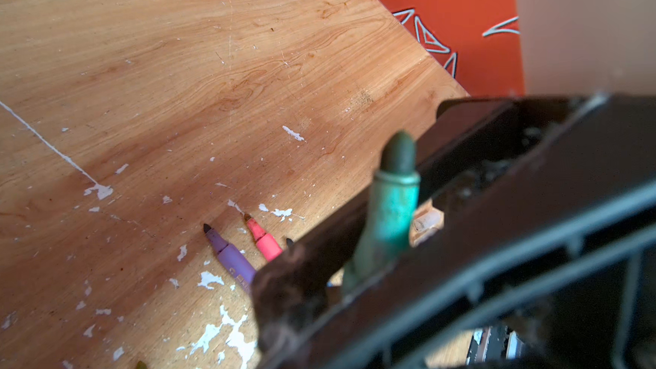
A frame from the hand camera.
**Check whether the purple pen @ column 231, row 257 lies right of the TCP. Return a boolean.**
false

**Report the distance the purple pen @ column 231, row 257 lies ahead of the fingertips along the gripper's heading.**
0.09 meters ahead.

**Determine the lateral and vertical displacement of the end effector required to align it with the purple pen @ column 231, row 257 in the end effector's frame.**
It's 0.08 meters left and 0.07 meters down.

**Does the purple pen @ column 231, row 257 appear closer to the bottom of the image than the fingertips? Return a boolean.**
False.

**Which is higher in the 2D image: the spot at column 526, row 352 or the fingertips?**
In the 2D image, the fingertips appear higher than the spot at column 526, row 352.

